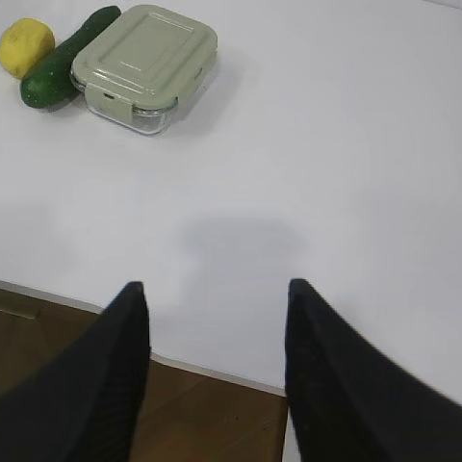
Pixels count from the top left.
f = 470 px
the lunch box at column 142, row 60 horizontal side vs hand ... Left.
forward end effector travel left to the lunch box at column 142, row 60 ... 14 in.
